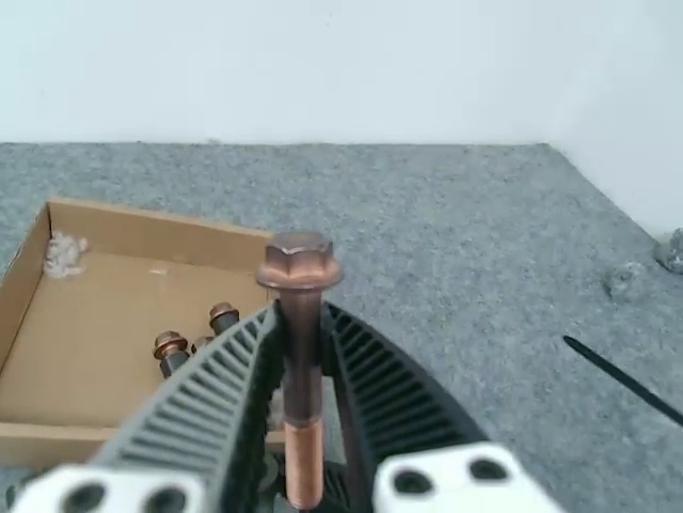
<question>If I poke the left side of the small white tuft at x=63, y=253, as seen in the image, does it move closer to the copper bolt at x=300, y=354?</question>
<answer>yes</answer>
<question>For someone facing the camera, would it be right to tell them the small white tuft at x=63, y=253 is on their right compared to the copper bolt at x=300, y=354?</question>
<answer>yes</answer>
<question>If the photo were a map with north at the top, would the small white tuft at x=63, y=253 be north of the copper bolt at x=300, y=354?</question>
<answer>yes</answer>
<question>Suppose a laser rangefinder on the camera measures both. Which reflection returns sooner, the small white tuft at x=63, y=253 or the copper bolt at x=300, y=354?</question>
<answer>the copper bolt</answer>
